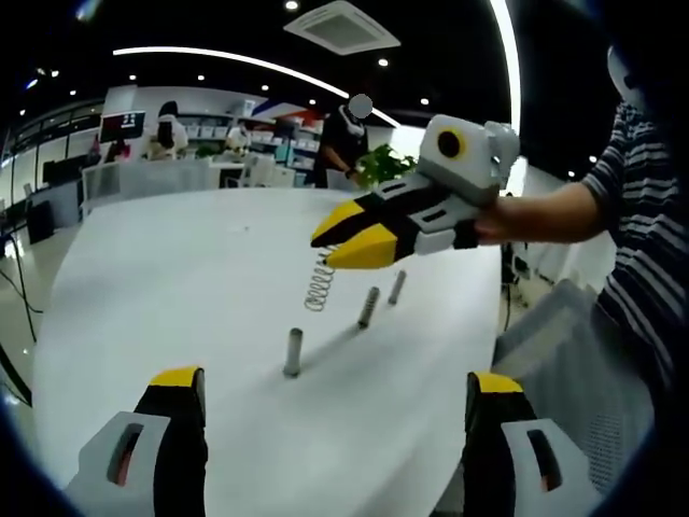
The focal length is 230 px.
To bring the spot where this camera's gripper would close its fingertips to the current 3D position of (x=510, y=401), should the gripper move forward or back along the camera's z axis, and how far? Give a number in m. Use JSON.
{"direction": "back", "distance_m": 0.054}

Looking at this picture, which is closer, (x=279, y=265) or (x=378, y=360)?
(x=378, y=360)

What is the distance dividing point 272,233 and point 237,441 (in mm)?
488

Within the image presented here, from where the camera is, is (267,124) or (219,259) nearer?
(219,259)

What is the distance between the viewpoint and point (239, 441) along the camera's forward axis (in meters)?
0.128

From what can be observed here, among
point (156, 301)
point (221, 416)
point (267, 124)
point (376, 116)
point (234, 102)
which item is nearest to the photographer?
point (221, 416)

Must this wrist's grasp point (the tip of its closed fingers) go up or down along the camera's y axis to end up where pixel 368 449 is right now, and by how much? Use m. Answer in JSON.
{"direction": "down", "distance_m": 0.095}

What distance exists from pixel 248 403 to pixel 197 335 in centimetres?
10.4

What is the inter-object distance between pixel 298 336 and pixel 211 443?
12.3cm

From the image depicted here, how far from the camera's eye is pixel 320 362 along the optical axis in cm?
23.0

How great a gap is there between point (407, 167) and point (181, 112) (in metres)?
4.686

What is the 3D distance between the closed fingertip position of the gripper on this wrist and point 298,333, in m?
0.079

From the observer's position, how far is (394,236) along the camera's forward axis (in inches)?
6.04

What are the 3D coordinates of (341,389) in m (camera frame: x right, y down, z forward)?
(0.000, 0.121, 0.203)

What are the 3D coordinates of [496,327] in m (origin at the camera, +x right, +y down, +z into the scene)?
(0.296, 0.116, 0.351)

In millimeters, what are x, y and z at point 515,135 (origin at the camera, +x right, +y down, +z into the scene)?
(148, -112, 127)

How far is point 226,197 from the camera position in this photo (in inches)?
32.87

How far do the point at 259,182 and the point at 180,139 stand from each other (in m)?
1.232

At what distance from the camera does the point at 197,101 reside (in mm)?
2958

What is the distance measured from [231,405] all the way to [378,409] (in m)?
0.135

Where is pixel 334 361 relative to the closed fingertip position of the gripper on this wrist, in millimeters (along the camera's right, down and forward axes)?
(-12, 45, 120)

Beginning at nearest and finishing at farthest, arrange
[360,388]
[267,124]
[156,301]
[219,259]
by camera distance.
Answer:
[360,388], [156,301], [219,259], [267,124]

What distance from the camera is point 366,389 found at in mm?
207

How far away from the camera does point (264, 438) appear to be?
137 millimetres

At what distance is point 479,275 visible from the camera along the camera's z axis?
0.599 metres

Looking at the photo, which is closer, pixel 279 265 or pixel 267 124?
pixel 279 265

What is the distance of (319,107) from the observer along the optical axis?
15.079 feet
